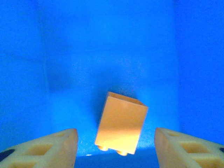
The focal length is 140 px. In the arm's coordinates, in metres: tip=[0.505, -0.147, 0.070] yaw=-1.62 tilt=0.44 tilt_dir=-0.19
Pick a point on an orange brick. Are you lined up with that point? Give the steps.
Orange brick: at (121, 125)
Where the gripper would land: (114, 130)
Gap right in the image ≈ 0.005 m
Gap up in the image ≈ 0.004 m
Image right, in the arm's axes = (cos(yaw), sin(yaw)) = (cos(-1.62), sin(-1.62)) = (-0.049, -0.999)
Image up, in the arm's axes = (-sin(yaw), cos(yaw)) = (0.999, -0.049)
Move = gap right × image right + gap up × image up = 0.005 × (-0.049, -0.999) + 0.004 × (0.999, -0.049) = (0.004, -0.005) m
Target = tip + move = (0.505, -0.147) + (0.004, -0.005) = (0.509, -0.152) m
Length of the move = √(0.004² + (-0.005)²) = 0.006 m
Lined up (within 0.02 m)? 0.006 < 0.02, so yes
